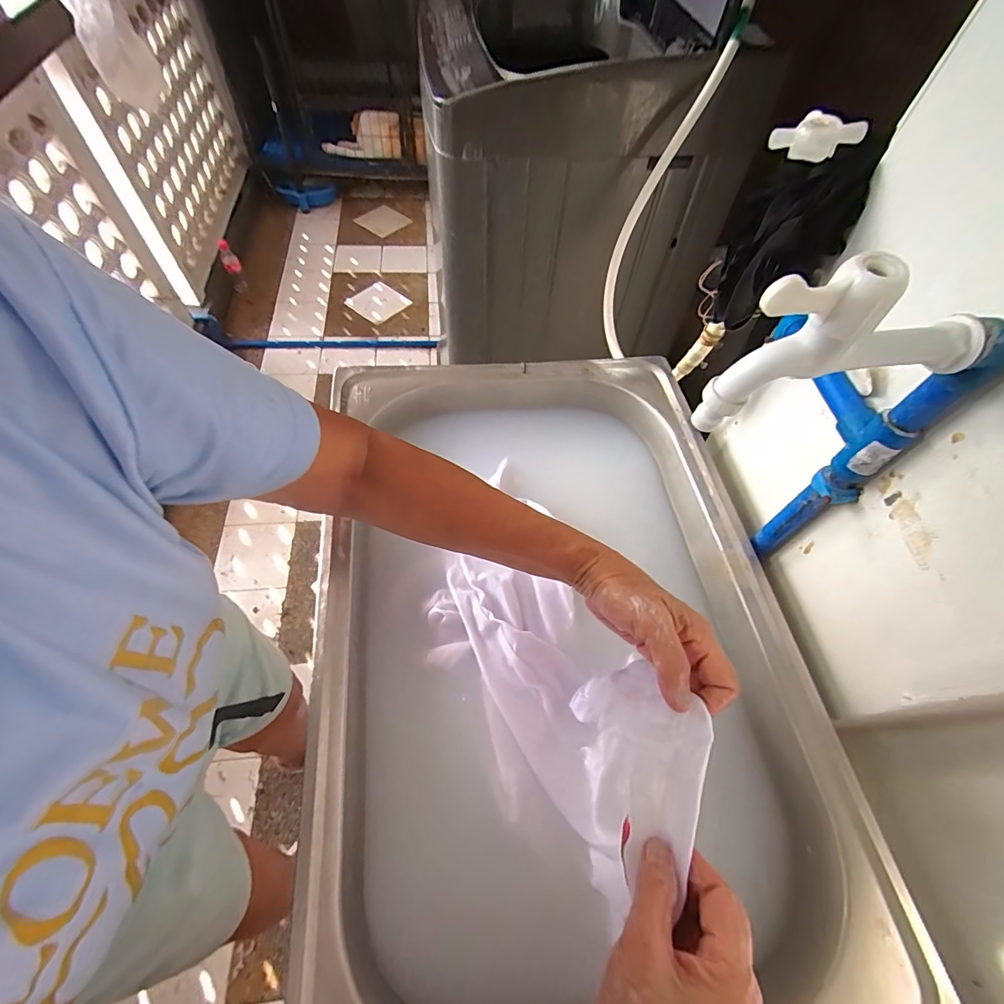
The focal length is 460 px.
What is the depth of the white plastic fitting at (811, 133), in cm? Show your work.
Opposite edges: (787, 159), (866, 121)
Real size ≈ 6.9 cm
Apparent size = sqrt((866 - 787)^2 + (159 - 121)^2) = 88 px
Distance = focal length * real size / apparent size = 460 * 6.9 / 88 = 36.1 cm
